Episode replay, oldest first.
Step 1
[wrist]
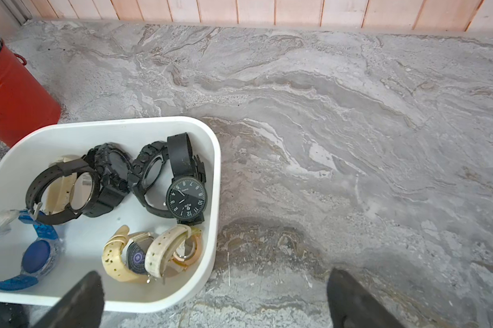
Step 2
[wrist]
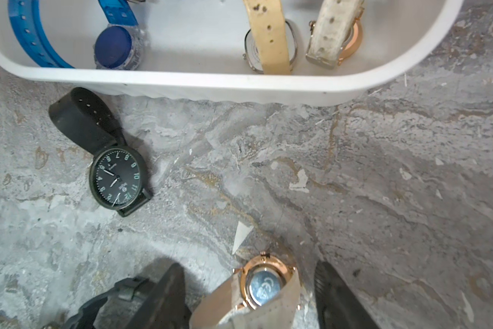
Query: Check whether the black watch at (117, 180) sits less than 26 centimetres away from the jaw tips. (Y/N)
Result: Y
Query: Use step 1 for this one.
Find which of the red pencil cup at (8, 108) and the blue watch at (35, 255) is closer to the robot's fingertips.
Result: The blue watch
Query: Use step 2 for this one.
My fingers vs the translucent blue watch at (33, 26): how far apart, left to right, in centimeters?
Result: Left: 12 centimetres
